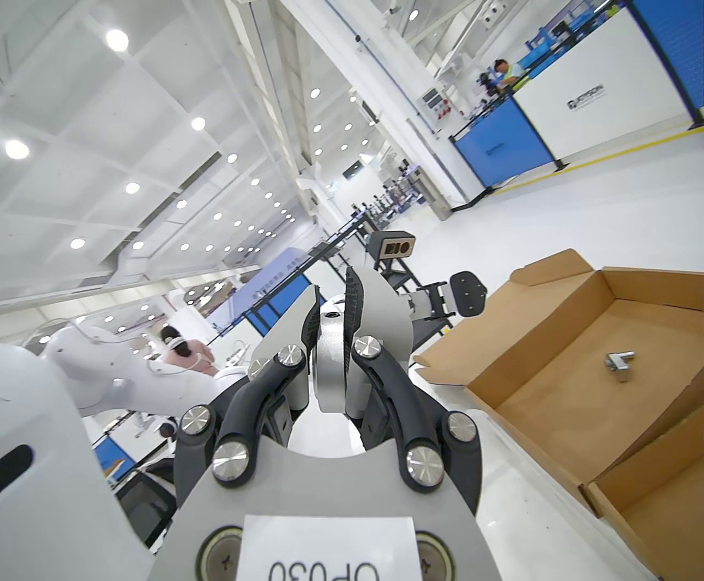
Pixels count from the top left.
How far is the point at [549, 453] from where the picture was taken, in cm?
Maybe 32.5 centimetres.
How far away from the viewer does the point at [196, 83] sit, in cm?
Close to 317.9 centimetres.
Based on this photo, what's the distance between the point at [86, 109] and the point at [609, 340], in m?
It's about 4.073 metres.
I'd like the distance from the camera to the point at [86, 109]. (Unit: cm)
257.0 centimetres.
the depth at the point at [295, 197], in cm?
Somewhere near 583.5 centimetres.
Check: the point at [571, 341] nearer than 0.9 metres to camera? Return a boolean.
True
